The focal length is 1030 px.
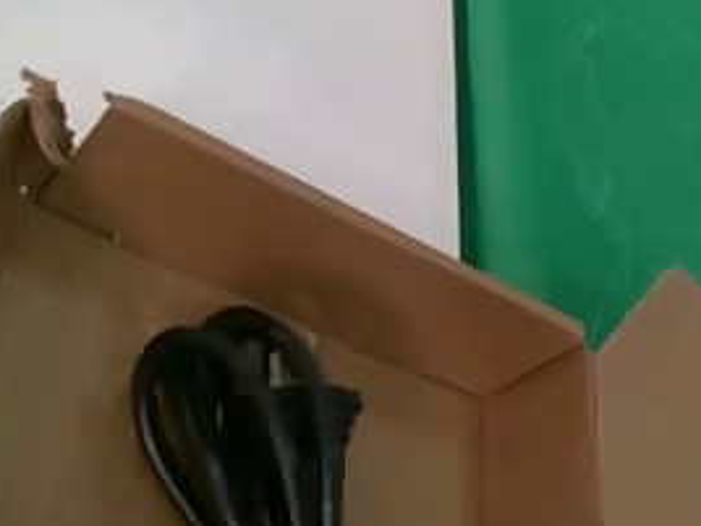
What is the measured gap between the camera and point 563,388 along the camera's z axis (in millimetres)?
337

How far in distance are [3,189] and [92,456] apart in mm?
74

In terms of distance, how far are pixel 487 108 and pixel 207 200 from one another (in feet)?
0.614

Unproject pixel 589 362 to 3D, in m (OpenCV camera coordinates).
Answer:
(0.079, 0.033, 0.335)

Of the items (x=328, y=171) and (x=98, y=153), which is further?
(x=328, y=171)

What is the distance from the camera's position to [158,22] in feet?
1.215

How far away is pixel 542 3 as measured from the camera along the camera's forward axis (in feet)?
1.685

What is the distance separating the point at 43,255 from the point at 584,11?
1.125ft

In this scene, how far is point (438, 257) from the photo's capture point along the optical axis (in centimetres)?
31.4

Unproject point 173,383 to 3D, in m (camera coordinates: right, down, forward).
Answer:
(-0.048, 0.033, 0.288)

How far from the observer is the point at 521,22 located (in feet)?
1.616

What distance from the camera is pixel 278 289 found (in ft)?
1.061

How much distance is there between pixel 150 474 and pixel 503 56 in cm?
26.8

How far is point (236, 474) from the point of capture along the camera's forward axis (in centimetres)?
27.8

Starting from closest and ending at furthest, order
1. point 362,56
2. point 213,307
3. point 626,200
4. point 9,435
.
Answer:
point 9,435 → point 213,307 → point 362,56 → point 626,200

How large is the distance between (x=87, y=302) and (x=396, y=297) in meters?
0.093

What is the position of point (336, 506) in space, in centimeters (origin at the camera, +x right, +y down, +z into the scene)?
(-0.3, 6.4, 27.4)

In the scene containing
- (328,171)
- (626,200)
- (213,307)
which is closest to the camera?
(213,307)

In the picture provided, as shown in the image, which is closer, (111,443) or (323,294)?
(111,443)

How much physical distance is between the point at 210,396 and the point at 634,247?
0.776ft

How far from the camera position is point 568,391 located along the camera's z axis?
1.098 ft

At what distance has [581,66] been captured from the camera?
1.647ft

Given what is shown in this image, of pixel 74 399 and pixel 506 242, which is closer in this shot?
pixel 74 399
